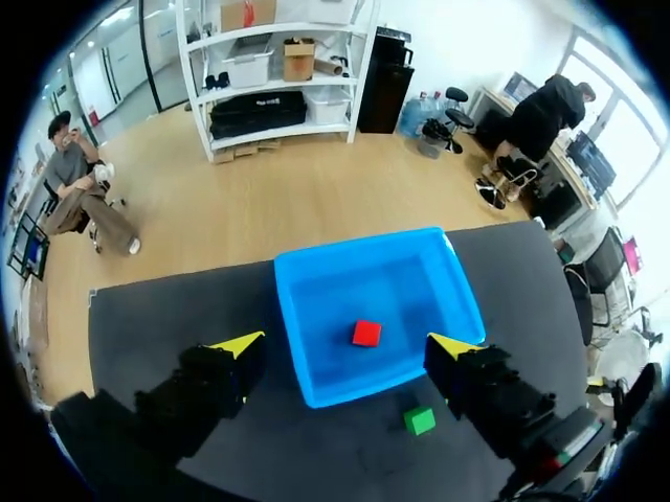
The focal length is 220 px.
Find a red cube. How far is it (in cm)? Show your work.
Position in the image: (367, 333)
Edge pixels: (364, 347), (370, 321)
Apparent size = sqrt((370 - 364)**2 + (347 - 321)**2) = 27 px
Actual size ~ 3.1 cm
Depth = focal length * actual size / apparent size = 220 * 3.1 / 27 = 25.3 cm
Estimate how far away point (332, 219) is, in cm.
125.1
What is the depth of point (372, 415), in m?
0.23
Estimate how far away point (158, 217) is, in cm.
109.3
